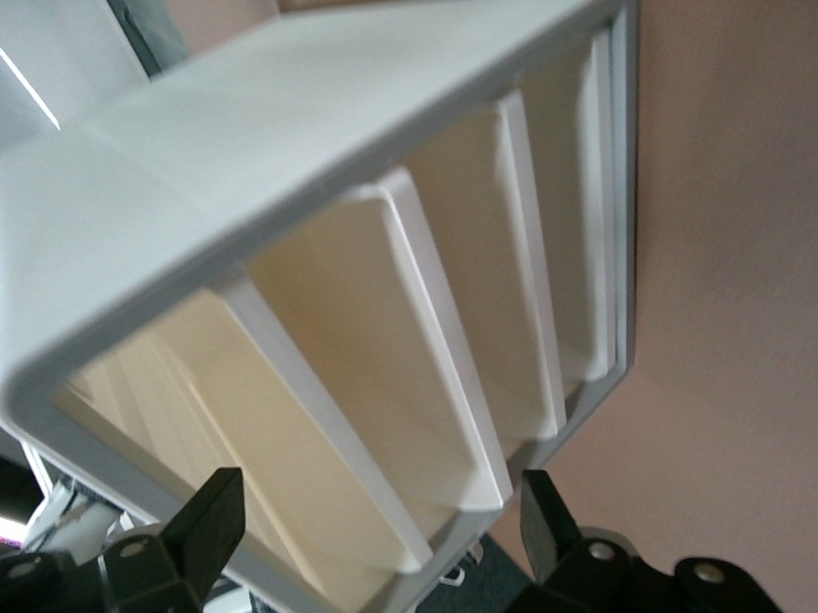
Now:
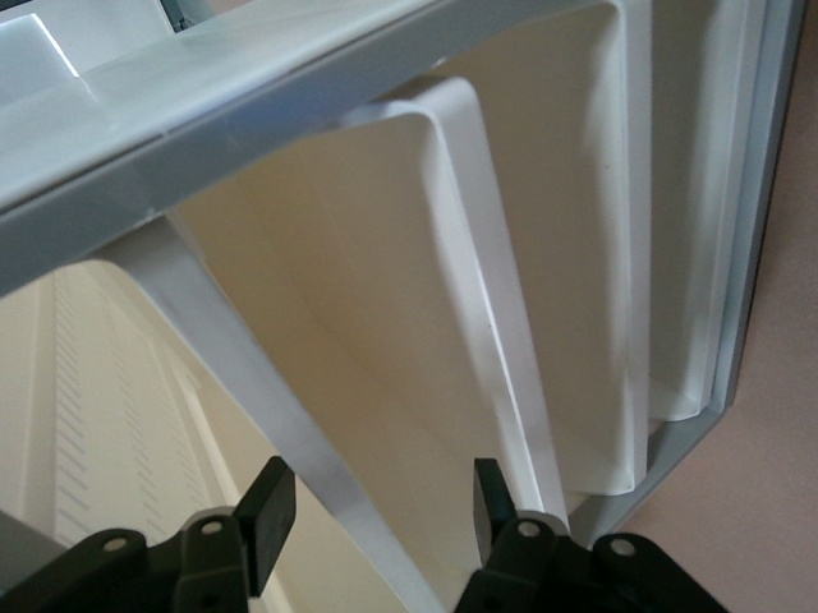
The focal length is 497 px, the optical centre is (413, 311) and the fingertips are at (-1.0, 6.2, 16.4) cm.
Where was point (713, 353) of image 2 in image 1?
[612, 328]
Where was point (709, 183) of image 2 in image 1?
[591, 203]
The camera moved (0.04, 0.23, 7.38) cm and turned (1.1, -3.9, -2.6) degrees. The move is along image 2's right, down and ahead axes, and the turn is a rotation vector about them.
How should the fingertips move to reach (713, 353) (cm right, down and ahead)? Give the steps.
In image 1: (612, 328)
Lens distortion: small
With the camera's turn undone = (612, 328) rotated by (-1.1, 3.9, 2.6) degrees = (651, 348)
Shift in x = 651 - 713 = -62 px
Pixels from centre = 651 - 413 = 238 px
Depth = (focal length * move right - pixels from centre * move ahead) / shift = (497 * 0.04 - 238 * 7.38) / (-62) = (19.88 - 1756.44) / (-62) = -1736.56 / (-62) = 28.0 cm
Right of the camera ≈ 17.1 cm
Down from the camera ≈ 2.4 cm
From the fingertips = (right, down, depth) - fingertips = (17.1, 2.4, 28.0) - (-1.0, 6.2, 16.4) = (18.1, -3.8, 11.6) cm
Between the fingers? no
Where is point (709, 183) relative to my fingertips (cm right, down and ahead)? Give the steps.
In image 1: (591, 203)
Lens distortion: small
With the camera's turn undone = (591, 203) rotated by (-1.1, 3.9, 2.6) degrees = (634, 219)
Shift in x = 634 - 709 = -75 px
Pixels from centre = 634 - 413 = 221 px
Depth = (focal length * move right - pixels from centre * move ahead) / shift = (497 * 0.04 - 221 * 7.38) / (-75) = (19.88 - 1630.98) / (-75) = -1611.1 / (-75) = 21.5 cm
Right of the camera ≈ 13.0 cm
Down from the camera ≈ -5.6 cm
From the fingertips = (right, down, depth) - fingertips = (13.0, -5.6, 21.5) - (-1.0, 6.2, 16.4) = (14.0, -11.8, 5.1) cm
Between the fingers? no
